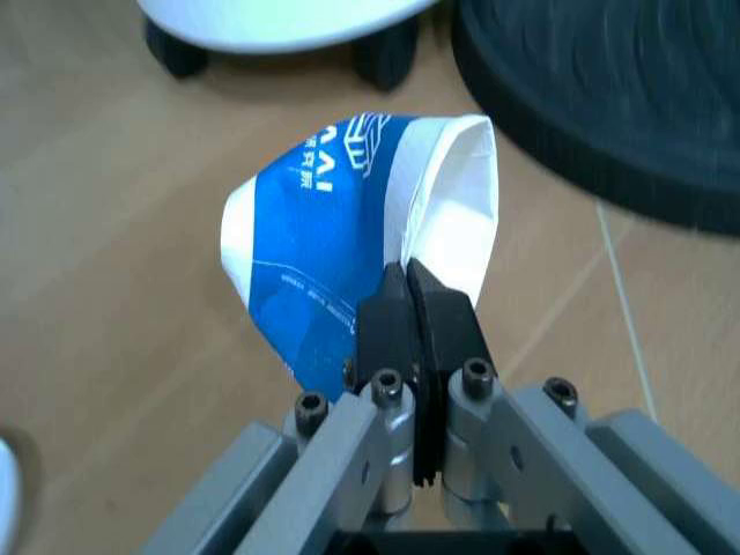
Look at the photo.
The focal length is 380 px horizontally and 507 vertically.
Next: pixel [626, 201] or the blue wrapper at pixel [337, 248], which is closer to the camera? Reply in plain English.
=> The nearer one is the blue wrapper at pixel [337, 248].
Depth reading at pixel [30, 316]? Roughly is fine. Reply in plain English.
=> Its depth is about 281 millimeters.
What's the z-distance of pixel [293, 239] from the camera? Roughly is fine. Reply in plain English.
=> Roughly 171 millimeters from the viewpoint.
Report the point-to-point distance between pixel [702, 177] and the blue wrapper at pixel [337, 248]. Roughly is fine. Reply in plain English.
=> 240 millimeters or so.
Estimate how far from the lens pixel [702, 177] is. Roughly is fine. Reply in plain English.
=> That's 233 millimeters.
